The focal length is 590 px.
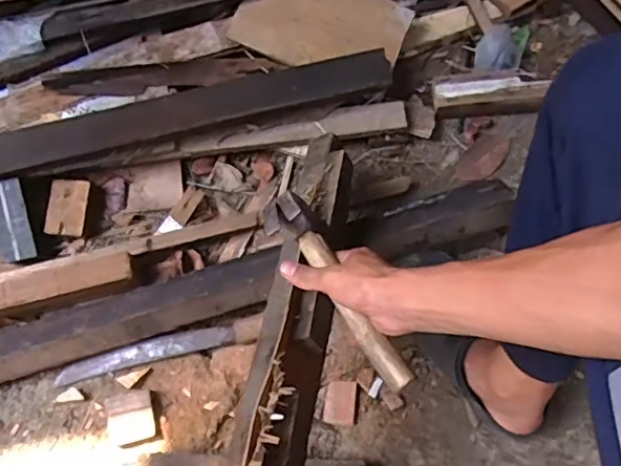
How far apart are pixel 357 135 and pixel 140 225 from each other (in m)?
0.35

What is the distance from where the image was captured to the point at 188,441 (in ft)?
2.49

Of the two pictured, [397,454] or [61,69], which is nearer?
[397,454]

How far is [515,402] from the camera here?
2.171 feet

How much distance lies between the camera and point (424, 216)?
29.68 inches

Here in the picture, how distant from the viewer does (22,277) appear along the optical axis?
0.80m

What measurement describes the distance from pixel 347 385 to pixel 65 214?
47.1 cm

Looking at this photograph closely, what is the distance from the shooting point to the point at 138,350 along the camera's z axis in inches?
31.32

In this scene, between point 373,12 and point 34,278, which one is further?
point 373,12

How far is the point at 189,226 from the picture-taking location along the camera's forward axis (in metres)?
0.86

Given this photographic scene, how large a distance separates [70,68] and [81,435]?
53.6 centimetres

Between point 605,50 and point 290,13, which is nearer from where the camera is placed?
point 605,50

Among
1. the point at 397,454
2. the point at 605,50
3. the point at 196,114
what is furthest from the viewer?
the point at 196,114

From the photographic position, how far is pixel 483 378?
26.54 inches

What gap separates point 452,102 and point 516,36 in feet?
0.73

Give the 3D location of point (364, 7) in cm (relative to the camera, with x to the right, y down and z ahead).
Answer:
(8.4, -35.0, 91.4)

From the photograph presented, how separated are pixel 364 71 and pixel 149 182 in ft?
1.19

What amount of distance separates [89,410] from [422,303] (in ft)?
1.72

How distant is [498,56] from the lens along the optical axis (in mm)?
935

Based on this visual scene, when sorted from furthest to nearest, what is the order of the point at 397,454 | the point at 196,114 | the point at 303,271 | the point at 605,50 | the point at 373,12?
the point at 373,12, the point at 196,114, the point at 397,454, the point at 303,271, the point at 605,50

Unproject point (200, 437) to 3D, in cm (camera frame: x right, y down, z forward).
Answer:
(-14.2, 26.4, 76.2)

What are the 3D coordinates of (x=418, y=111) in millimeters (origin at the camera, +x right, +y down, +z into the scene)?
(168, -190, 920)

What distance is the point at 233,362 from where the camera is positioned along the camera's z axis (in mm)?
795
